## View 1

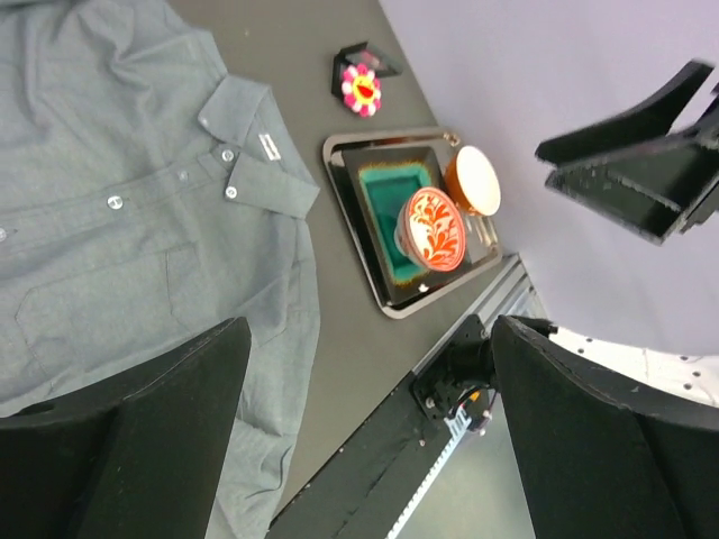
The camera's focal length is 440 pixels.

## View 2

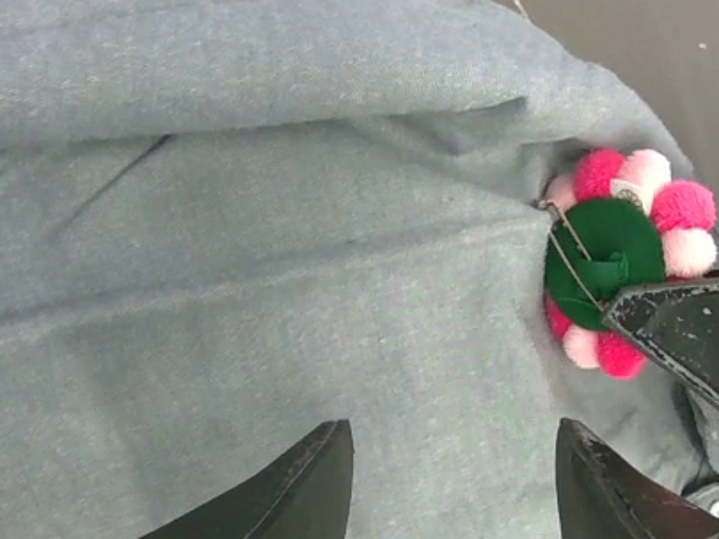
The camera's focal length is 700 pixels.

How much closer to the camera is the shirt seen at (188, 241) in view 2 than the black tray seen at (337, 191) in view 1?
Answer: 396 millimetres
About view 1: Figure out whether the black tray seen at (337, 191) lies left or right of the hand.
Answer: Left
